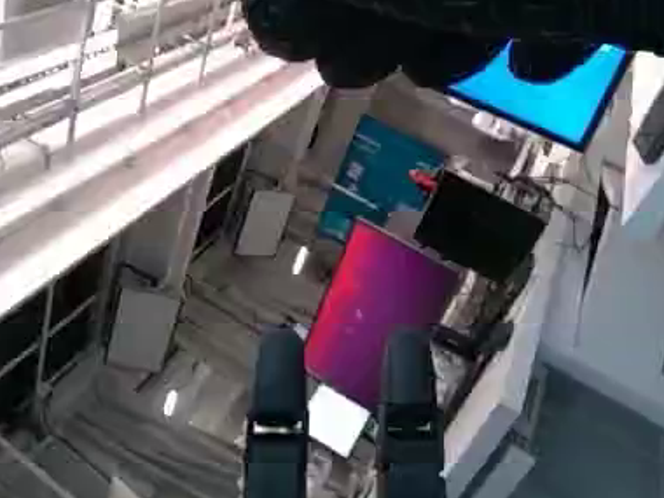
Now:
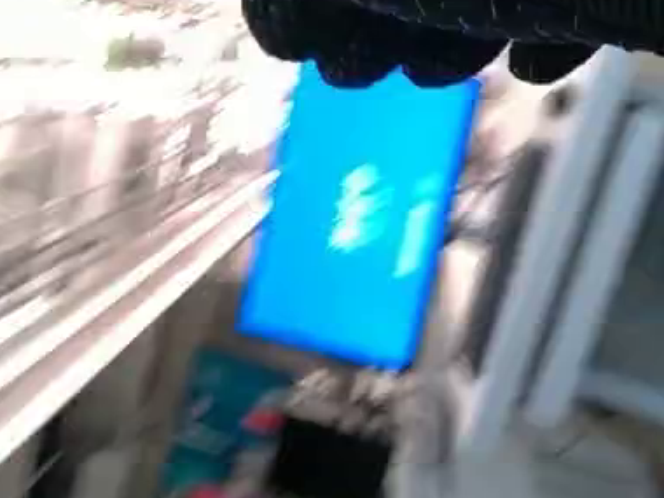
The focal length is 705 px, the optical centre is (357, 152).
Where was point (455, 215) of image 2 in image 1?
out of view
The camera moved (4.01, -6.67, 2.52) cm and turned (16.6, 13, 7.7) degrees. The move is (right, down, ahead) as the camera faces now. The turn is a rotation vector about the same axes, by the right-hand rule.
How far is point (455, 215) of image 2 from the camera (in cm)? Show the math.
Match in image 1: out of view, so can't triangulate
Depth by eye ≈ 83.4 cm
